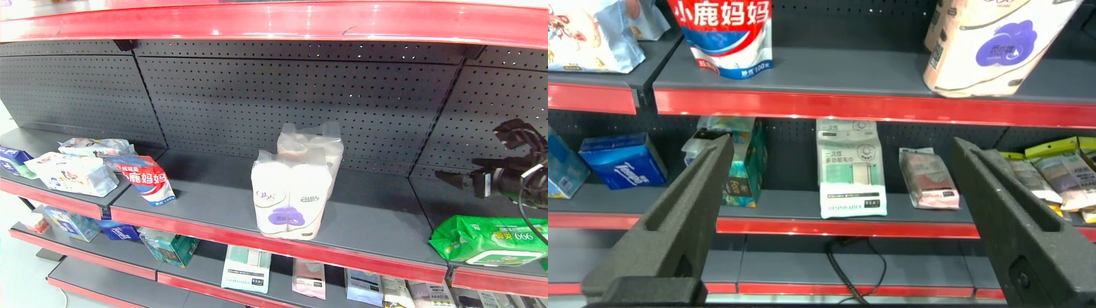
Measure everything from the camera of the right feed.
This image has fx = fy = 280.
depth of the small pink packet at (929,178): 77.2 cm
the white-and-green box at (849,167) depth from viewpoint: 72.1 cm
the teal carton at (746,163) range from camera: 61.7 cm
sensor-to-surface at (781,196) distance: 74.8 cm
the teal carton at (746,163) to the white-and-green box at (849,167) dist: 25.7 cm
